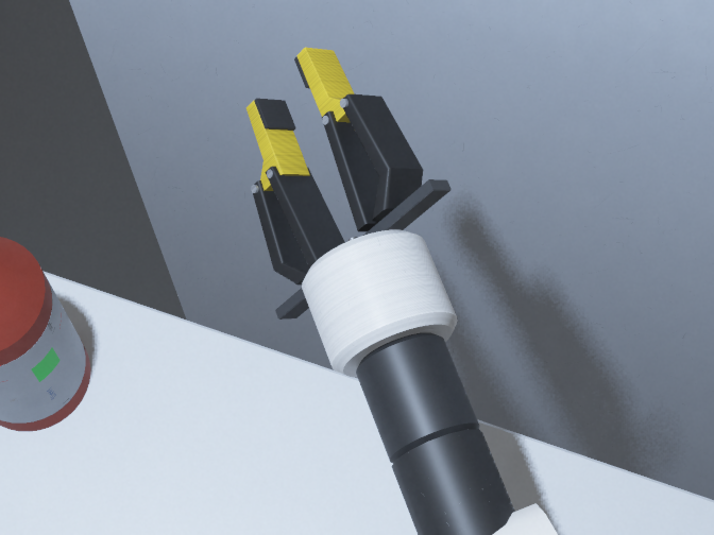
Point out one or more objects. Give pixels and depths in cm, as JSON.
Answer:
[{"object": "bottle", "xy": [0, 328], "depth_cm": 73.3}]

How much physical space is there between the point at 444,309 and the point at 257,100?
16.0 cm

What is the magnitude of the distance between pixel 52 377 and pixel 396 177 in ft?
0.760

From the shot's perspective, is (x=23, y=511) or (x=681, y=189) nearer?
(x=23, y=511)

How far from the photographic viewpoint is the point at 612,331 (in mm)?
1259

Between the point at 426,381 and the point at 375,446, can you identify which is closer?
the point at 426,381

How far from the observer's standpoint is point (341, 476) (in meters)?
0.822

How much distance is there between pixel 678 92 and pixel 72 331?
39.8 centimetres

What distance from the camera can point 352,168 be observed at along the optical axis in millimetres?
717

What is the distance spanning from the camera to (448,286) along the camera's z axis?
4.266 feet

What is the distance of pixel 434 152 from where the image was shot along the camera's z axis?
1.096m

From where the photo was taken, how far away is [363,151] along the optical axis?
2.387 feet

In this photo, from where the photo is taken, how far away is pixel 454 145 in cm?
107.7

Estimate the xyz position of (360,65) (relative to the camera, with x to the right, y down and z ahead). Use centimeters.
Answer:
(0.3, -14.1, 102.5)

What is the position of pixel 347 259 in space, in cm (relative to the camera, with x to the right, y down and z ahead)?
(-0.4, -0.4, 69.5)

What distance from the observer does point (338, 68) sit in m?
0.747

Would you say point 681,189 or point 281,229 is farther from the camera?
point 681,189

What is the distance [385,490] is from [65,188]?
1.167 metres
